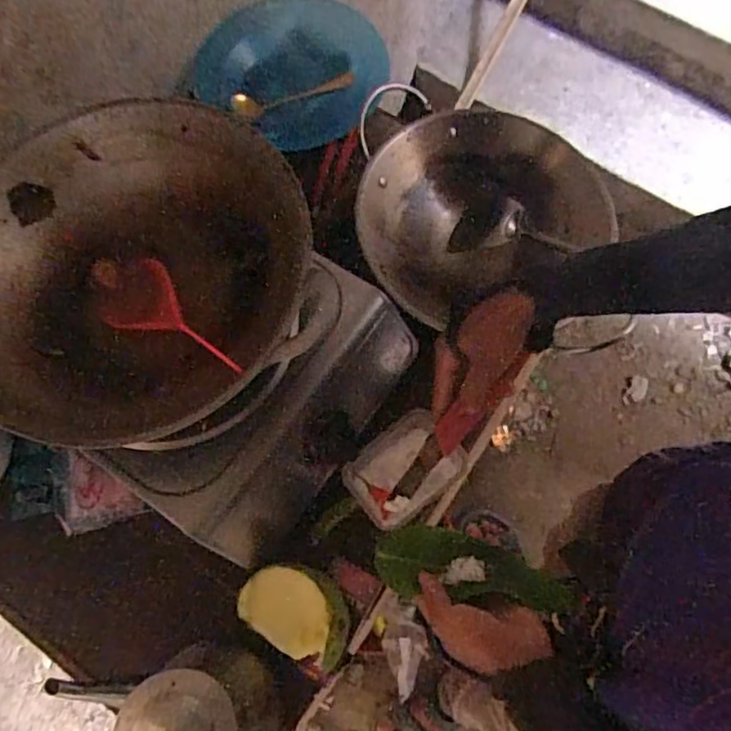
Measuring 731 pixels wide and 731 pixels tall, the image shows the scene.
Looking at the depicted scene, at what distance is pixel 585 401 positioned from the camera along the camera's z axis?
4.679 ft

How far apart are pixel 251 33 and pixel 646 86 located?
104.4 centimetres

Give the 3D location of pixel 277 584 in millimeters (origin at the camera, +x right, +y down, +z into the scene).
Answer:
(-77, 193, 530)

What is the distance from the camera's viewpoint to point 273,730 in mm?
512

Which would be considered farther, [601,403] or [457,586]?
[601,403]

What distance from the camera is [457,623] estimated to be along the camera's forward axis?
46.4 centimetres

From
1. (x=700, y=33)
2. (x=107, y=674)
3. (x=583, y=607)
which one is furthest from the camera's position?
(x=700, y=33)

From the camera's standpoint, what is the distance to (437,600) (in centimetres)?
48.3

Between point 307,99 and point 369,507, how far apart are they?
1.582ft

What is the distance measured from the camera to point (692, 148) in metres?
1.308

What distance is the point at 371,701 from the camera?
1.178 meters

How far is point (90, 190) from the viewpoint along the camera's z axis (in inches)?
21.84

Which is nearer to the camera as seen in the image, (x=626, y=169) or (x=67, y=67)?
(x=67, y=67)

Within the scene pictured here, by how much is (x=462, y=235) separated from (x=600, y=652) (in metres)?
0.432

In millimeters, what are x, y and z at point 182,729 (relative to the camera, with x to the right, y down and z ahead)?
(-132, 262, 433)

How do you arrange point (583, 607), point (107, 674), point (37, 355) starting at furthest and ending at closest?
point (107, 674) > point (37, 355) > point (583, 607)

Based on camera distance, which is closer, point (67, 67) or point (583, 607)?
point (583, 607)

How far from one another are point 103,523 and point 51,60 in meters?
0.445

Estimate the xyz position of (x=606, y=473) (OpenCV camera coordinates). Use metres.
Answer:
(0.546, 0.245, 1.363)

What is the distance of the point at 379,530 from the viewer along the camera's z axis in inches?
22.13

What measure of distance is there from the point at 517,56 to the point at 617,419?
34.08 inches

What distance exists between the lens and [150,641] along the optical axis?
0.588 m

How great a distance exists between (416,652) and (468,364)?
1.975 ft
